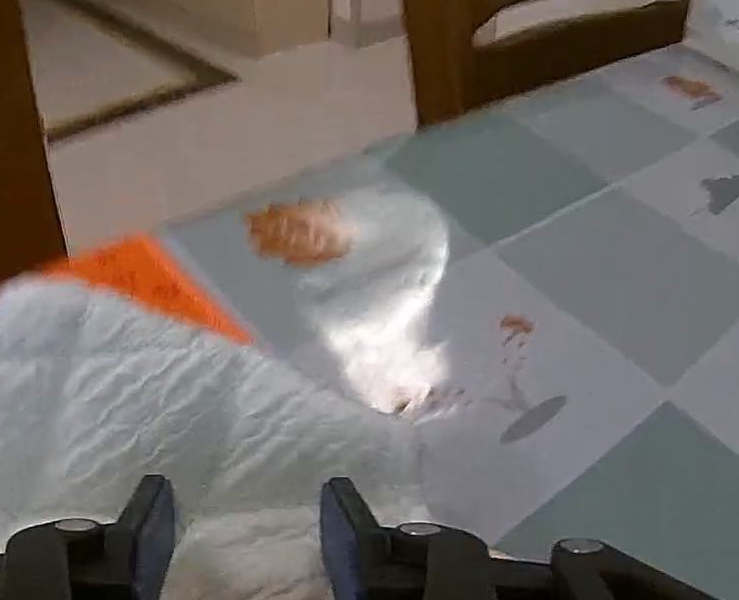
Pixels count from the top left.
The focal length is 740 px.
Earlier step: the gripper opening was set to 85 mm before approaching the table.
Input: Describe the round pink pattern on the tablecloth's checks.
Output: The checks are green and pale grey squares, not round or pink.
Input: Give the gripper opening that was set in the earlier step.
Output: 85 mm
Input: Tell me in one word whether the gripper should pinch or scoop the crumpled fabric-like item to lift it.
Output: Pinch
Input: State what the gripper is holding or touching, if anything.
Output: Possibly touching the white, wrinkled material; a firm grip isn't clear.
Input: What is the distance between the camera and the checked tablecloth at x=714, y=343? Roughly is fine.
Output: 30 cm
